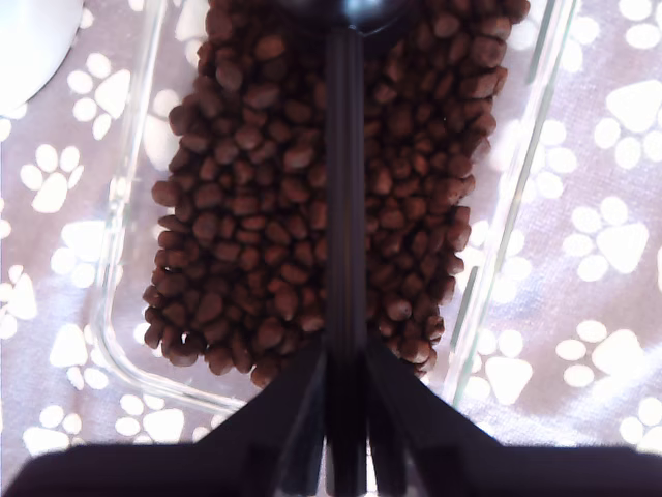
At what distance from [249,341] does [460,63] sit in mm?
115

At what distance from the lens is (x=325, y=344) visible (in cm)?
12.0

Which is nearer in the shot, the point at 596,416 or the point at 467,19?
the point at 467,19

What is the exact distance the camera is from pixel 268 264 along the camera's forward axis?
0.162 m

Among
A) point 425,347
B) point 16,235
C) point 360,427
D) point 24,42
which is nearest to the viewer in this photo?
point 360,427

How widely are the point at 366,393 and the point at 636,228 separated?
14.1 cm

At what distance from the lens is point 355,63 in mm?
122

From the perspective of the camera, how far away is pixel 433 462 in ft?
0.219

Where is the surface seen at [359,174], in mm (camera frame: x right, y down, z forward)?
(5, -19, 118)

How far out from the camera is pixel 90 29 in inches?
7.82

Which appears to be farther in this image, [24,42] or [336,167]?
[24,42]

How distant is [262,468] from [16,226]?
0.202 metres

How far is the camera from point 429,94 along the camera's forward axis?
15.8 centimetres

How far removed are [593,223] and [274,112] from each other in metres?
0.133

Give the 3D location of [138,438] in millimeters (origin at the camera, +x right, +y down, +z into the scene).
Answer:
(-92, 86, 216)

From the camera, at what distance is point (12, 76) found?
0.630ft

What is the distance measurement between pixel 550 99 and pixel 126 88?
174mm

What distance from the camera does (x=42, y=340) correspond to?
21.0 cm

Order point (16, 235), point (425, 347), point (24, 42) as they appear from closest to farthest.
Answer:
point (425, 347)
point (24, 42)
point (16, 235)

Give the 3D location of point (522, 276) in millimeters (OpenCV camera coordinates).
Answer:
(76, 11, 194)

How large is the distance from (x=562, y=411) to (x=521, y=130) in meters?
0.117

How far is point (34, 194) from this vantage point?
208 mm

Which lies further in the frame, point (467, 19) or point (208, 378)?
point (208, 378)
